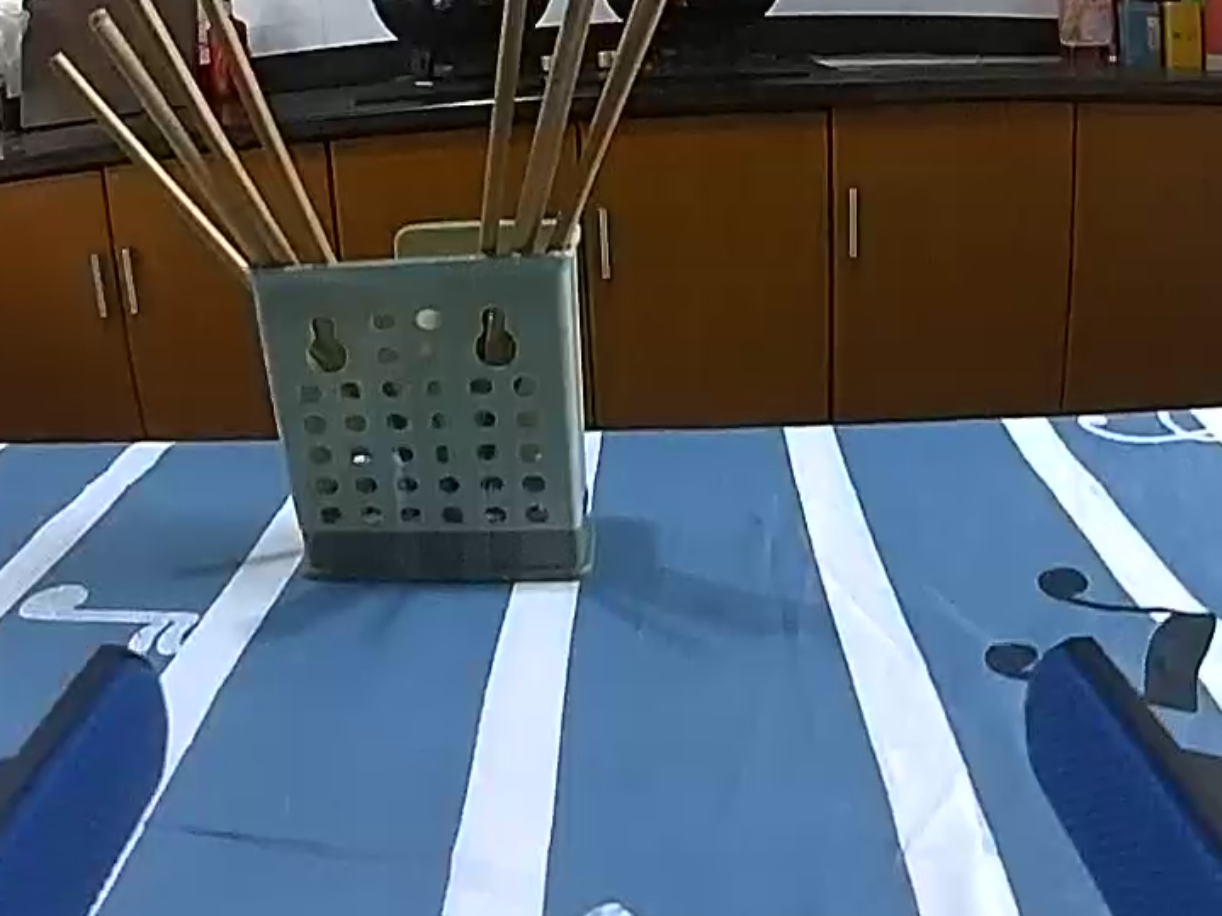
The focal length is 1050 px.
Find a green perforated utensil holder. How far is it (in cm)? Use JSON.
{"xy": [429, 383], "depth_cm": 41.7}
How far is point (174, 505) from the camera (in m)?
0.53
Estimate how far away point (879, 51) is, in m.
2.03
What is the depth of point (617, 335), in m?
1.62
